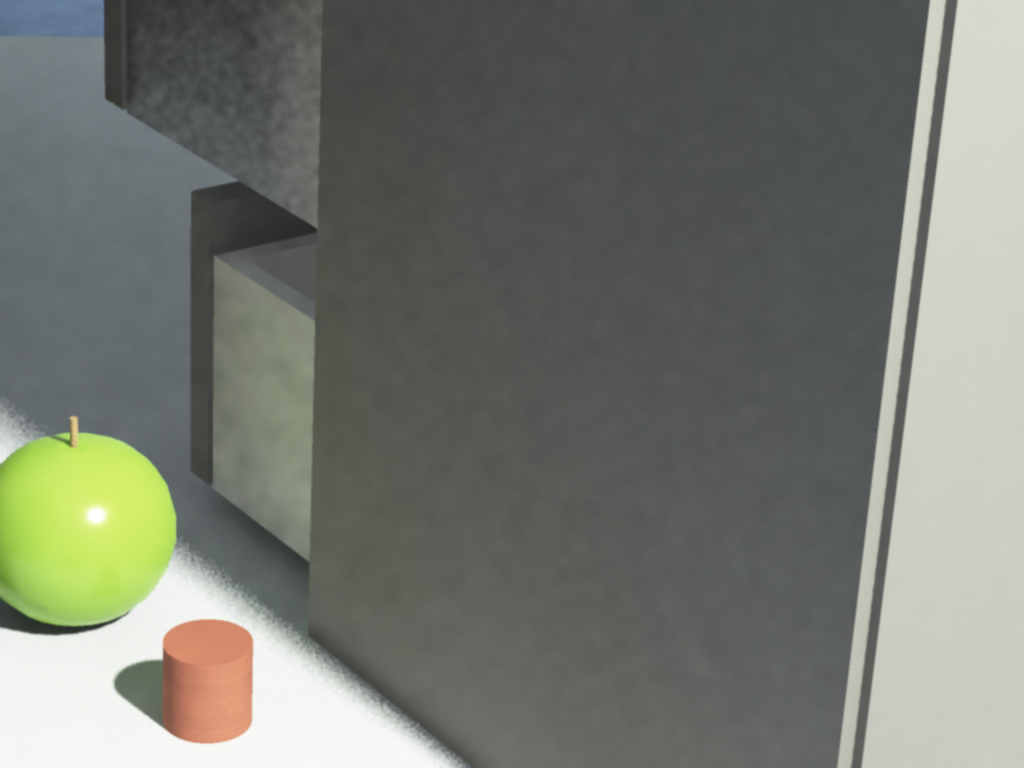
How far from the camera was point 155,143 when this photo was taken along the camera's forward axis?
4.274ft

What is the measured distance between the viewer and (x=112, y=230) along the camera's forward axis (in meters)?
1.203

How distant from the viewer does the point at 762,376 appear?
0.683m

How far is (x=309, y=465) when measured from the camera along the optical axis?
91.0cm

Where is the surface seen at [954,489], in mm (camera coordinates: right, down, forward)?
(108, 26, 674)

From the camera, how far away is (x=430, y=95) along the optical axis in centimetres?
77.4

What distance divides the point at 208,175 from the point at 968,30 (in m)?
0.698

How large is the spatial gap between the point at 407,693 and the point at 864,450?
0.801 ft

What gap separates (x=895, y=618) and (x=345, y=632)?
25.1cm

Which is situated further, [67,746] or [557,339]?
[67,746]

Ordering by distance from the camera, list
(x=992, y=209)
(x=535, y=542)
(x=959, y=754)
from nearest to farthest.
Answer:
(x=992, y=209) → (x=959, y=754) → (x=535, y=542)

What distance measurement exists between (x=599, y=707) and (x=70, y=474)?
201mm

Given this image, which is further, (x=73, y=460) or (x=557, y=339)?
(x=73, y=460)

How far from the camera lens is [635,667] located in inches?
29.72

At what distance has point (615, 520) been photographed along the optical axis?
0.747 metres

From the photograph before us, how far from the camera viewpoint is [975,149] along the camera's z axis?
63.1cm

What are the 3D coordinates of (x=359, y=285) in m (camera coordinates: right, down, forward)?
(-0.046, -0.030, 0.827)

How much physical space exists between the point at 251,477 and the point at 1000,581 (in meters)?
0.325

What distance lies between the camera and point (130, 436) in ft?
3.361

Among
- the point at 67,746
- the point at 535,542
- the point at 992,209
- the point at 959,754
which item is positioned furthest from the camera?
the point at 67,746

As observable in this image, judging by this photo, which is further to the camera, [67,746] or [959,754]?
[67,746]

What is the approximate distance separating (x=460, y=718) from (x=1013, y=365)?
9.44 inches

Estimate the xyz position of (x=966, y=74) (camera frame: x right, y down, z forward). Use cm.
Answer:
(10.2, -6.9, 61.9)
